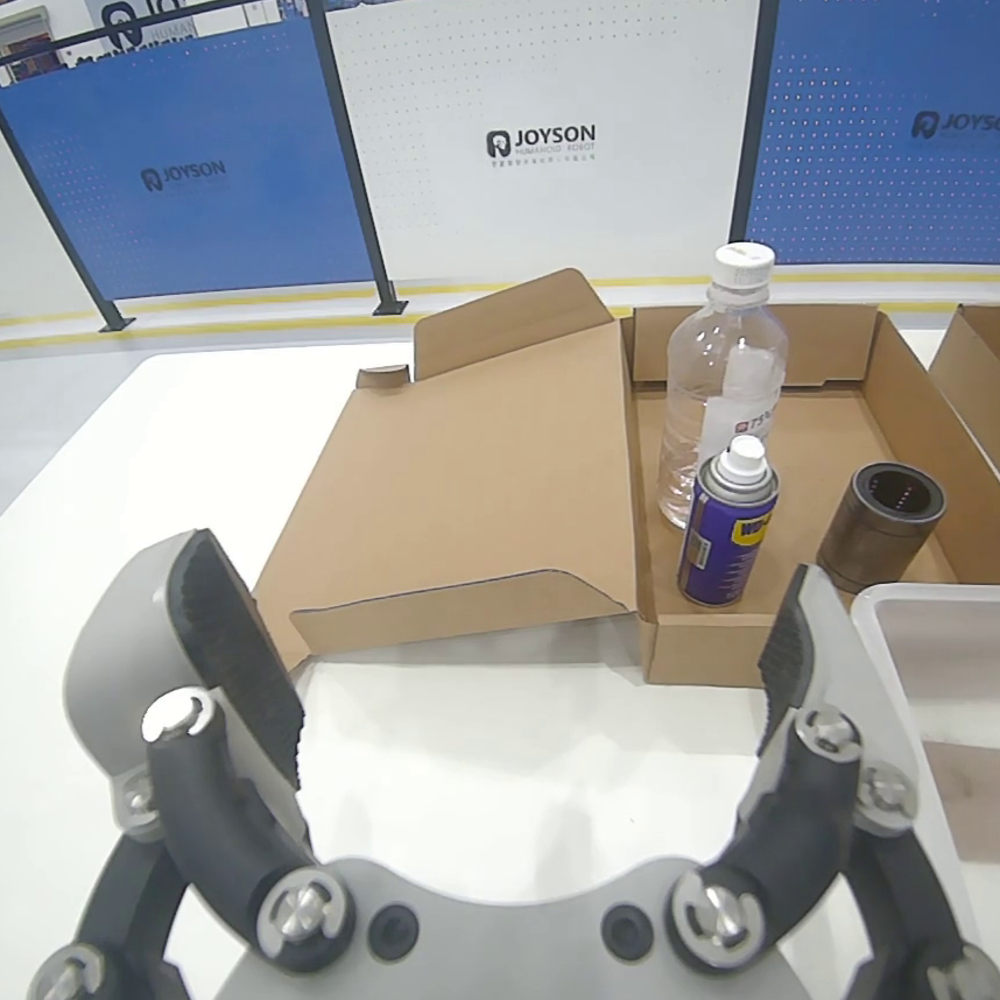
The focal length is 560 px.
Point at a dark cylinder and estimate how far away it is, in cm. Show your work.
Location: (891, 507)
Edges: (840, 503), (916, 553)
Size in pixels = √((916 − 840)² + (553 − 503)²) = 91 px
Actual size ≈ 4.9 cm
Depth = focal length × actual size ÷ size in pixels = 560 × 4.9 ÷ 91 = 30.2 cm
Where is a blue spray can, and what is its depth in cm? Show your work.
Location: (736, 490)
Edges: (690, 512), (766, 527)
Size in pixels = √((766 − 690)² + (527 − 512)²) = 77 px
Actual size ≈ 4.1 cm
Depth = focal length × actual size ÷ size in pixels = 560 × 4.1 ÷ 77 = 29.8 cm
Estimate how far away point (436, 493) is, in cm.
41.4
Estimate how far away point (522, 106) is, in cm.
195.9
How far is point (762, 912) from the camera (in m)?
0.060
